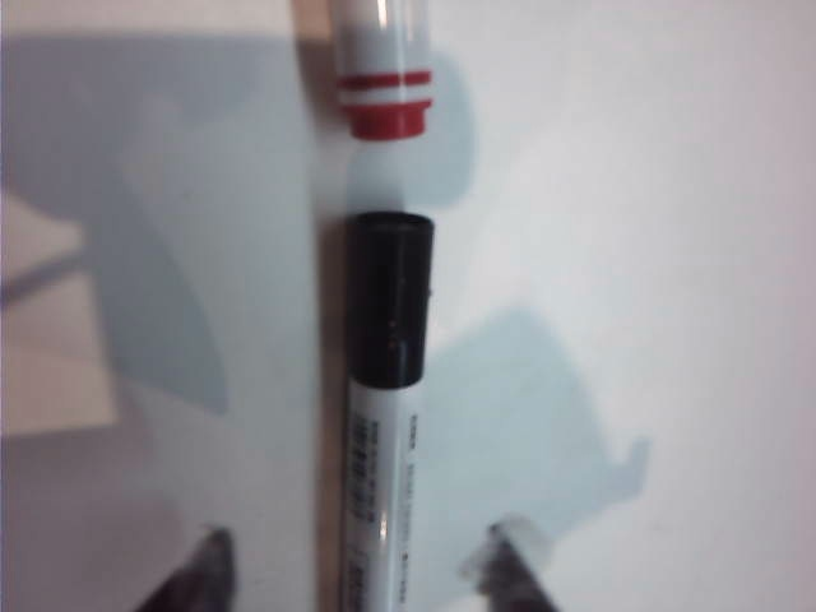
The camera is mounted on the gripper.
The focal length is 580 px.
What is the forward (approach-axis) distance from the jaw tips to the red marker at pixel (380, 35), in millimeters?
41 millimeters along the approach axis.
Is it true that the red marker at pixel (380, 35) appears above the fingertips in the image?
Yes.
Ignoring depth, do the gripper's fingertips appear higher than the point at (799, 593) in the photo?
Yes.
